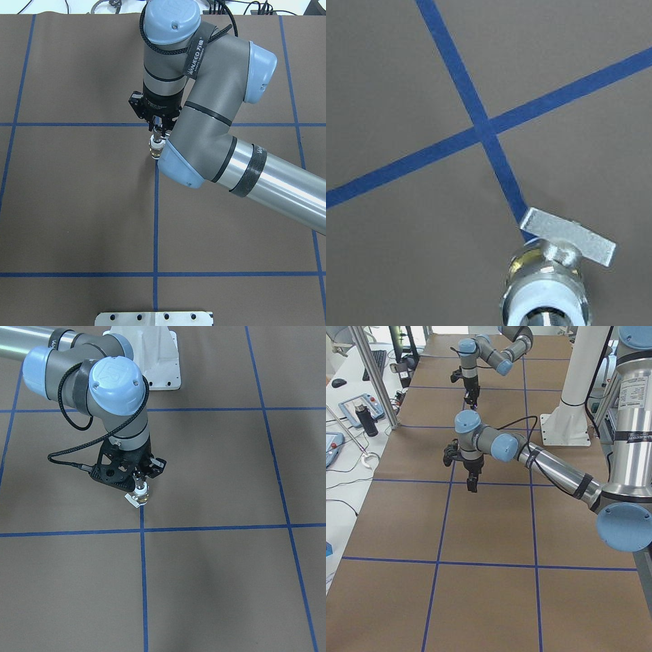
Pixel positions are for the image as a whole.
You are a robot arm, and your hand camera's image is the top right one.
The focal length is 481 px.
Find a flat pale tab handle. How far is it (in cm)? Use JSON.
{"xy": [570, 238], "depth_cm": 23.4}
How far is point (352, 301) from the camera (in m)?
0.299
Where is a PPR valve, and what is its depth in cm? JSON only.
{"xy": [544, 293], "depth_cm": 20.3}
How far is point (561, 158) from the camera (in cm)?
28.5
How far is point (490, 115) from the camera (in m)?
0.285
